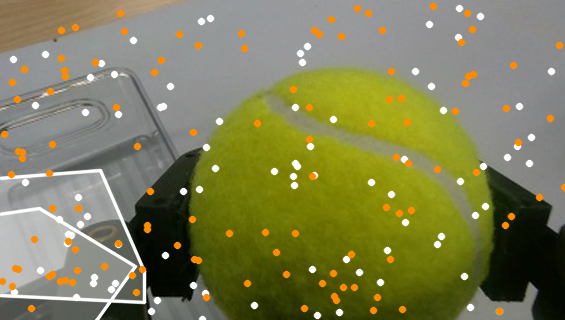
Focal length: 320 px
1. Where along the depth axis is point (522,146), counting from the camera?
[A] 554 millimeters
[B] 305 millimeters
[B]
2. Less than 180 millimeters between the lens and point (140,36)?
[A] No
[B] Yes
[A]
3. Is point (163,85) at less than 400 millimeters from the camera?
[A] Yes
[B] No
[A]
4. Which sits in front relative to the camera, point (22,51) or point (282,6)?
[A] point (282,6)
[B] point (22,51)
[B]
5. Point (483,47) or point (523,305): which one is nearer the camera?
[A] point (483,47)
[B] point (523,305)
[B]
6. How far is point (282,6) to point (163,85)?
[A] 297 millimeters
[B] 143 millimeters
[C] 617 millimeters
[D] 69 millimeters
[B]
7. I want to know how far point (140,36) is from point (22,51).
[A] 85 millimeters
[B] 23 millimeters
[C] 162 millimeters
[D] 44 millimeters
[A]
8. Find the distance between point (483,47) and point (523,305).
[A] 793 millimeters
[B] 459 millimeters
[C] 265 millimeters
[C]
